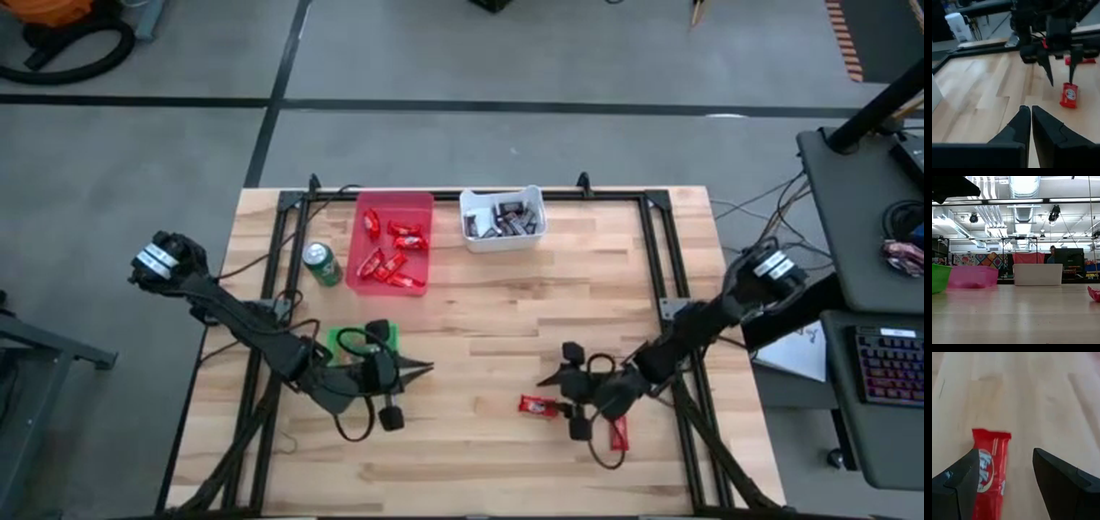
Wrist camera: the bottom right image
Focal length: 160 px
Input: Do I correct left or right to get aligned with the red-wrapped candy bar at x=992, y=460? Tell me briefly.
Output: Easy: left.
Input: Give the vertical distance between the gripper's pointing direction and the red-wrapped candy bar at x=992, y=460 in the hand-mounted camera view. Tell me briefly.
Output: Jog 1.7 cm down.
Input: Distance from the jaw tips to the red-wrapped candy bar at x=992, y=460 along the approach axis? Tell me briefly.
Output: 2.3 cm more.
